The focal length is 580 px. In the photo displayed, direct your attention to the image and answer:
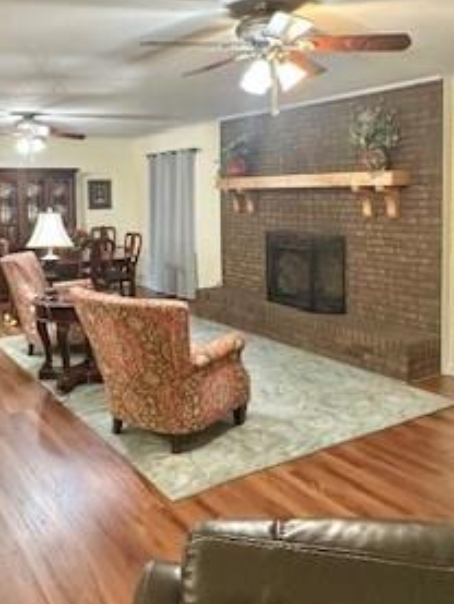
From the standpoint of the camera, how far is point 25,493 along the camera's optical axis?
3026 millimetres

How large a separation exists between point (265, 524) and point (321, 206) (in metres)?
5.15

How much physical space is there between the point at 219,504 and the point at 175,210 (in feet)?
18.3

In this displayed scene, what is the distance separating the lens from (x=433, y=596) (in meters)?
0.86

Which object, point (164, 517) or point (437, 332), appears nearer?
point (164, 517)

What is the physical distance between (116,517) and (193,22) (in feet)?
8.02

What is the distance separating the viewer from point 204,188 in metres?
7.52

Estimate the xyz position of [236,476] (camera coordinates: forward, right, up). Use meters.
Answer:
(3.25, 0.03, -0.89)

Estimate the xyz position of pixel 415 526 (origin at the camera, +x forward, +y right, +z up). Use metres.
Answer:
(0.97, 0.27, -0.32)

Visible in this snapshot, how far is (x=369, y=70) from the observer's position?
4.36 metres

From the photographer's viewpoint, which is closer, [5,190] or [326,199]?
[326,199]

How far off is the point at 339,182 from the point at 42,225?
273 centimetres

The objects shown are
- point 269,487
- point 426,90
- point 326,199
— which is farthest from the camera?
point 326,199

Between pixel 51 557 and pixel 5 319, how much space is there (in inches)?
185

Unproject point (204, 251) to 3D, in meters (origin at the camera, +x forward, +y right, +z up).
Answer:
(7.72, -0.34, 0.73)

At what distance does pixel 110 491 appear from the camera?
3081 mm

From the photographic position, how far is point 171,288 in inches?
332

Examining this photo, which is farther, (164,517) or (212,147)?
(212,147)

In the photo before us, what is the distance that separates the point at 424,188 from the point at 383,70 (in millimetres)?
1094

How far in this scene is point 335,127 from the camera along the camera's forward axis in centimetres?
559

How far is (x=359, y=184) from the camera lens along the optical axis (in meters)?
5.20

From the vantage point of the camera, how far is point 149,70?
3.88 meters

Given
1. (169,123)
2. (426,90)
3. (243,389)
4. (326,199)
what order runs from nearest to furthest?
1. (243,389)
2. (426,90)
3. (326,199)
4. (169,123)
